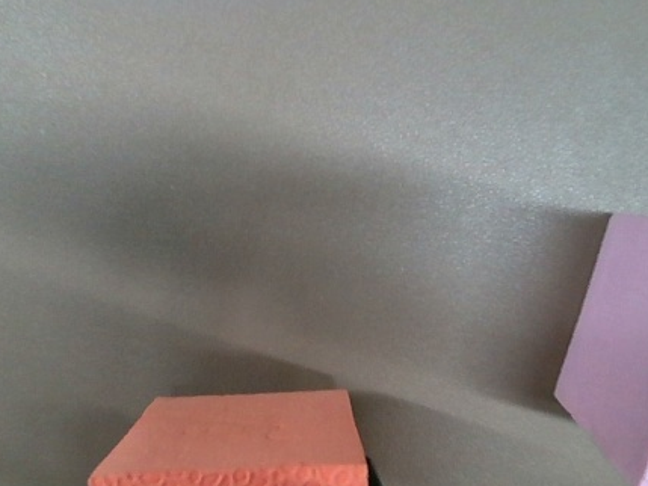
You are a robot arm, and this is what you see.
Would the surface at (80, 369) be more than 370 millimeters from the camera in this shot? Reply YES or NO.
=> NO
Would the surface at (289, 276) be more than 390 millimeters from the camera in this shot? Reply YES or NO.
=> NO
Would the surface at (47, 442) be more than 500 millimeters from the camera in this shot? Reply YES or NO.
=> NO
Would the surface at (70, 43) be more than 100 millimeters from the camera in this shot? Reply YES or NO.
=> YES
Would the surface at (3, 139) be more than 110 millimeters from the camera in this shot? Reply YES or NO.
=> YES
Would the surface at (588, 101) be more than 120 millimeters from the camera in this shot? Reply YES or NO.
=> YES
